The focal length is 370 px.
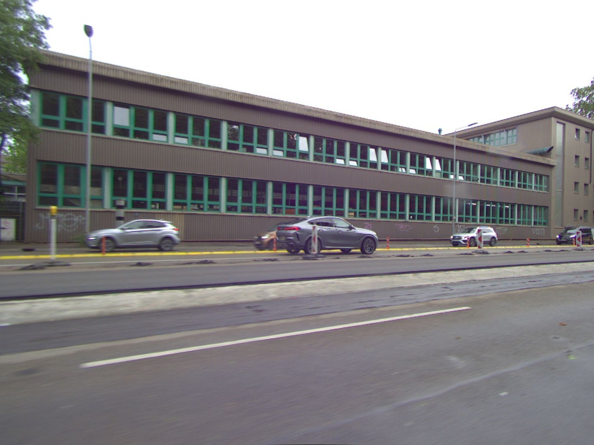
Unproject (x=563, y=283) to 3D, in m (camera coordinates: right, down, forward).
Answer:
(6.58, 1.46, 8.73)

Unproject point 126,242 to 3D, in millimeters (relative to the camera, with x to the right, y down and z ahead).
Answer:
(-8047, 915, 17691)

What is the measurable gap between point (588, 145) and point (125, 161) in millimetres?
61216

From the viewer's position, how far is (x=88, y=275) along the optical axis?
7867mm

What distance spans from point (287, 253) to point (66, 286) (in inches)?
312

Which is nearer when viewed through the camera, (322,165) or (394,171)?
(322,165)

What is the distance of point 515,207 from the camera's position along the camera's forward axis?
1972 inches

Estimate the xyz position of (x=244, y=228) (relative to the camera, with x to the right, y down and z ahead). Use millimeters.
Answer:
(-3836, 446, 27150)

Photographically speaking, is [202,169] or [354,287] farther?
[202,169]

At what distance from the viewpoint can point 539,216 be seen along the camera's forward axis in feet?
152

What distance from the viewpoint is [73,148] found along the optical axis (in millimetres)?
22166

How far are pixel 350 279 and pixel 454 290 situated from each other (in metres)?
2.41

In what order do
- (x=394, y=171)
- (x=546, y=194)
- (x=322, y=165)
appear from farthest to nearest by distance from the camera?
1. (x=546, y=194)
2. (x=394, y=171)
3. (x=322, y=165)

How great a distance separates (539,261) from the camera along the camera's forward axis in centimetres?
1398

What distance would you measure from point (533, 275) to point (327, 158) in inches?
873

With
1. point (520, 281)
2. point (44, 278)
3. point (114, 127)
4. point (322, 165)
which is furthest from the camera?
point (322, 165)

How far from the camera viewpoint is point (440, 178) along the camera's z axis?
122 feet

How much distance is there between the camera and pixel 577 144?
1987 inches

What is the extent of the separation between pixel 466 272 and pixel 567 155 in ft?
168

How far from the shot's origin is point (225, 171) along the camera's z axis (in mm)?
26355

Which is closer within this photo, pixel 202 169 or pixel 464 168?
pixel 202 169

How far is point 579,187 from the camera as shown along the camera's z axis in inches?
2000

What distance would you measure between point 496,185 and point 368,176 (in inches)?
747
